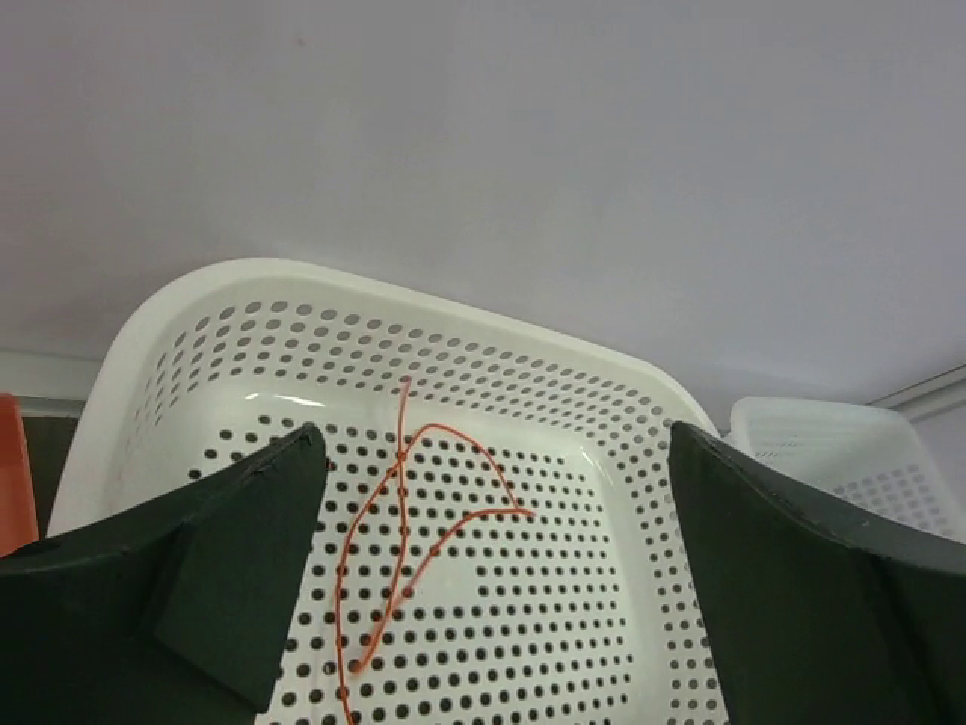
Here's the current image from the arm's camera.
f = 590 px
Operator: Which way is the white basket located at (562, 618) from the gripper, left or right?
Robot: right
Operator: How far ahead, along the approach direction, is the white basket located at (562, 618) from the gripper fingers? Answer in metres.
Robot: approx. 0.029 metres
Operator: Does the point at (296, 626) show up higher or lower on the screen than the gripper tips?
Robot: lower
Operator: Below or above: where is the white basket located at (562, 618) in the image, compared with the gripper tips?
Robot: below
